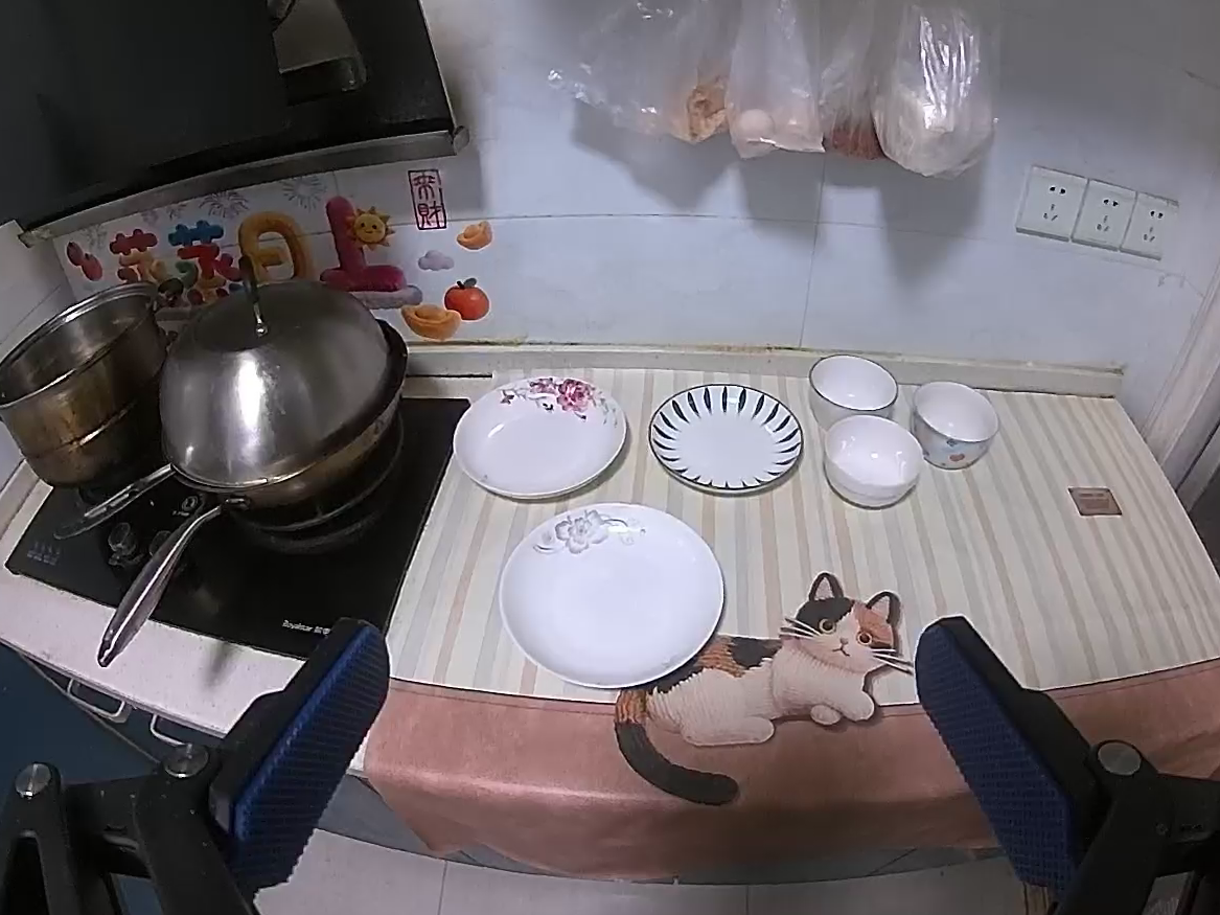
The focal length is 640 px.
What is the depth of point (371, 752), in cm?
47.8
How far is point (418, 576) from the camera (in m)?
0.629
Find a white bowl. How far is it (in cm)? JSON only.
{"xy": [875, 457], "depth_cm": 71.6}
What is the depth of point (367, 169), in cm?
69.3
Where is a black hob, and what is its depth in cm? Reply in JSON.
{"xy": [236, 590], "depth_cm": 60.0}
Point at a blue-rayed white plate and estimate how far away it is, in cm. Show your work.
Pixel: (724, 438)
Edge pixels: (649, 438), (802, 438)
Apparent span = 802 − 649 = 153 px
True span ≈ 18.4 cm
Distance = focal length × true span / apparent span = 640 × 18.4 / 153 = 77.0 cm
